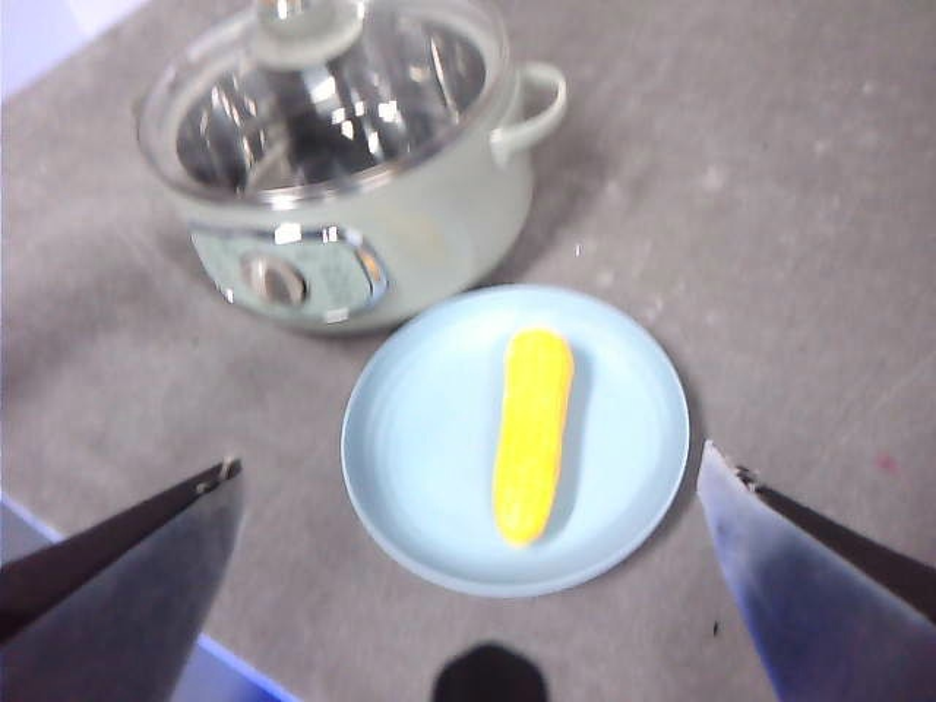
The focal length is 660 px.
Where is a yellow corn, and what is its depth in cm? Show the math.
Location: (533, 411)
Opposite edges: (520, 546), (543, 328)
Size in pixels = sqrt((543 - 520)^2 + (546 - 328)^2) = 219 px
Physical size ≈ 12.8 cm
Depth = focal length * physical size / size in pixels = 660 * 12.8 / 219 = 38.6 cm
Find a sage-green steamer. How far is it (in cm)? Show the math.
Location: (423, 218)
Opposite edges: (151, 167), (531, 167)
Size in pixels = 531 - 151 = 380 px
Physical size ≈ 23.4 cm
Depth = focal length * physical size / size in pixels = 660 * 23.4 / 380 = 40.6 cm
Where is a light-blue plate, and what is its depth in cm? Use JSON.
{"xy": [411, 439], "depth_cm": 40.3}
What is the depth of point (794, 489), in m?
0.356
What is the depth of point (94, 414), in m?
0.458
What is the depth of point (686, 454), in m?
0.355
